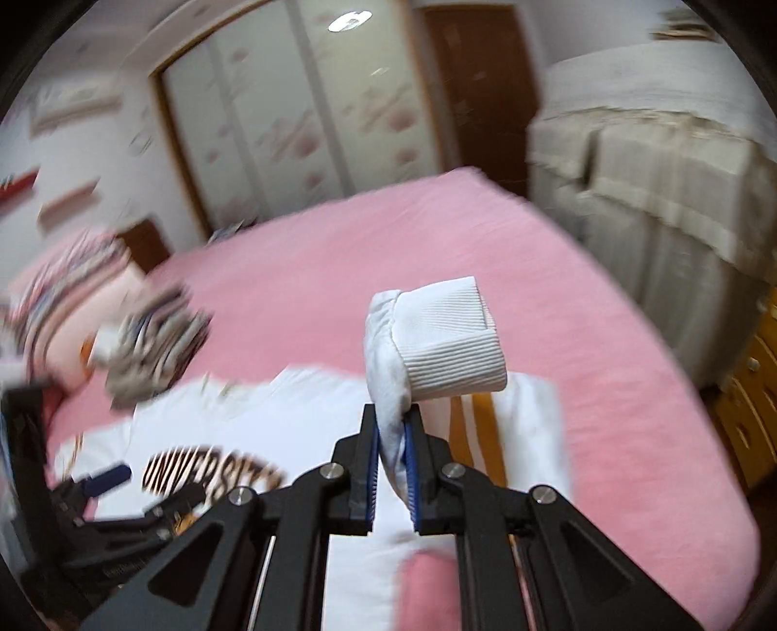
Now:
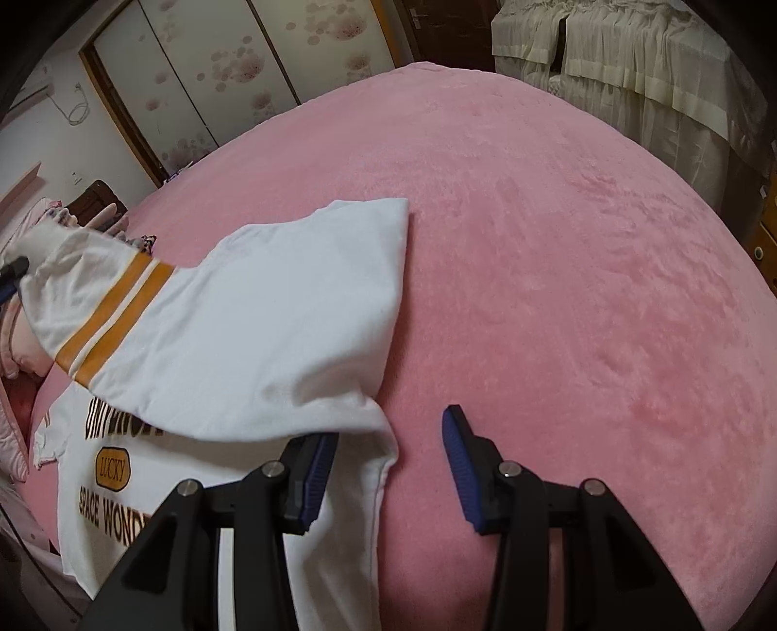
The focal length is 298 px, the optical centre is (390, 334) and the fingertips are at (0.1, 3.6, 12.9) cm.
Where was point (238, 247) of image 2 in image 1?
[305, 387]
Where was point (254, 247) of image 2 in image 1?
[323, 393]
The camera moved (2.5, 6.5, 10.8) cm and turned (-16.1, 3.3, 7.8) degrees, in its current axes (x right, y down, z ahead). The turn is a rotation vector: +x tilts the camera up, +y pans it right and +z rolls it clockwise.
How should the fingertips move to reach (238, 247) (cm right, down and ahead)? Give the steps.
Same point in image 1: (305, 387)
Lens distortion: too large to triangulate
Depth ≈ 25.2 cm
Right of the camera ≈ -14.6 cm
Down from the camera ≈ -8.4 cm
From the fingertips = (right, down, depth) - fingertips = (-14.6, -8.4, 25.2) - (0.1, 3.6, 12.9) = (-14.7, -12.0, 12.3) cm
Between the fingers? no
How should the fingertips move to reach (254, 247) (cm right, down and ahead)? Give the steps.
Same point in image 1: (323, 393)
Lens distortion: too large to triangulate
Depth ≈ 24.3 cm
Right of the camera ≈ -12.4 cm
Down from the camera ≈ -8.0 cm
From the fingertips = (right, down, depth) - fingertips = (-12.4, -8.0, 24.3) - (0.1, 3.6, 12.9) = (-12.5, -11.6, 11.4) cm
Between the fingers? no
